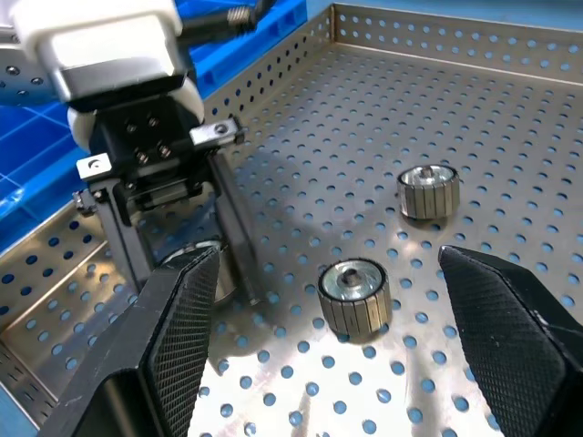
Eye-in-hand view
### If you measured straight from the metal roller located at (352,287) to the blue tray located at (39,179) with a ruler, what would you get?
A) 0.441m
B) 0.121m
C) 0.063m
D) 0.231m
D) 0.231m

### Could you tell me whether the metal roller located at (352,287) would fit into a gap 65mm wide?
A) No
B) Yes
B) Yes

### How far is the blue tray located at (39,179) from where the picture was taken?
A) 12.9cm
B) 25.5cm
B) 25.5cm

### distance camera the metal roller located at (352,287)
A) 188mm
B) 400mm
A) 188mm

